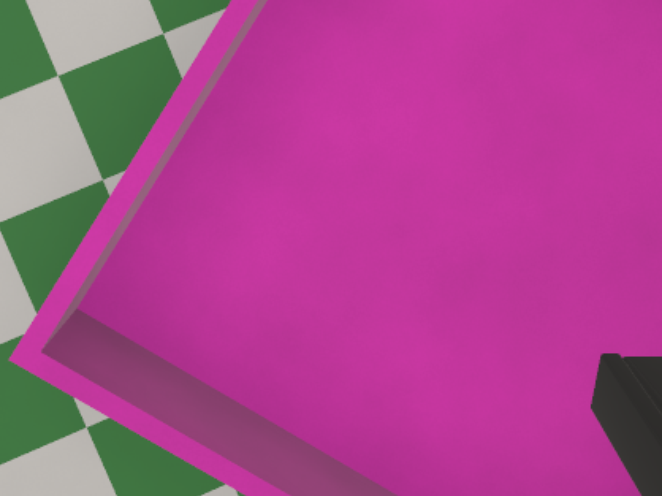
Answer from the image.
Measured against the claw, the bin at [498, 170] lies right.
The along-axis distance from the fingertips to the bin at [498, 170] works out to 17 cm.
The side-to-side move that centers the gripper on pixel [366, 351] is 3 cm right.
